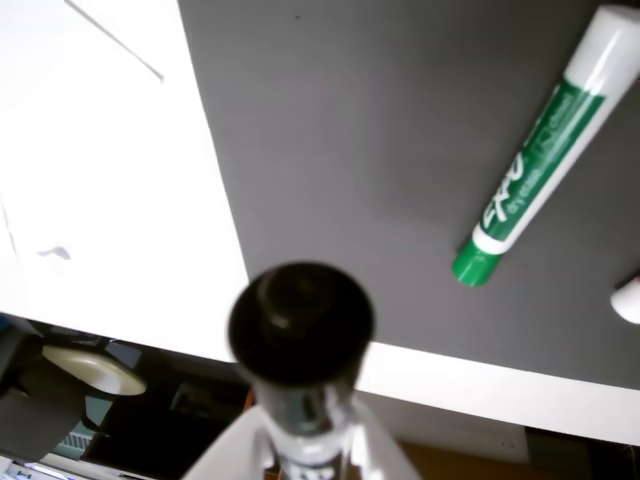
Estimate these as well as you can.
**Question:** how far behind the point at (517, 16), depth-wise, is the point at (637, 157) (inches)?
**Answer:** 0.9 inches.

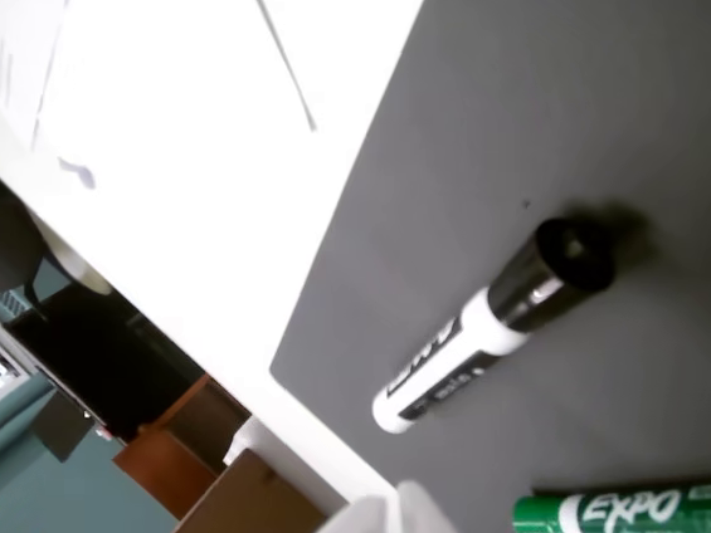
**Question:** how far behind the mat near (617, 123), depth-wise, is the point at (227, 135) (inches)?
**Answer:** 3.0 inches.

